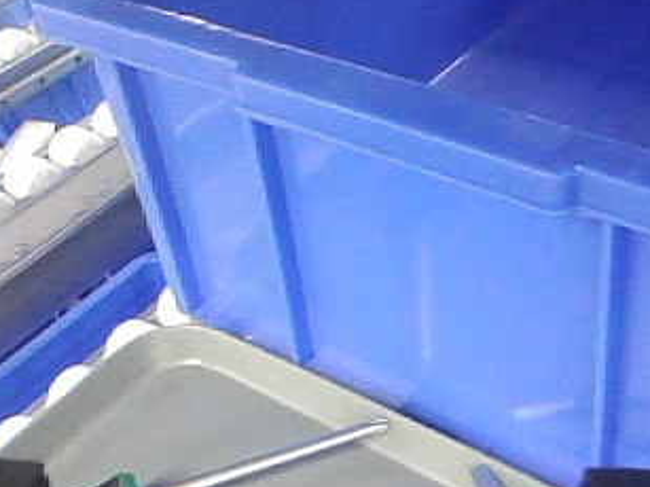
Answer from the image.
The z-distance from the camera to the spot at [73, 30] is 15.3 in.
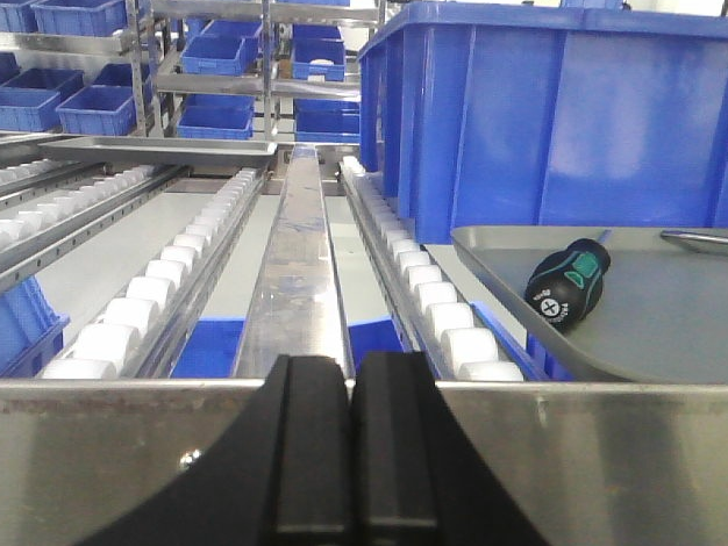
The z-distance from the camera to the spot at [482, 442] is 6.4 in.
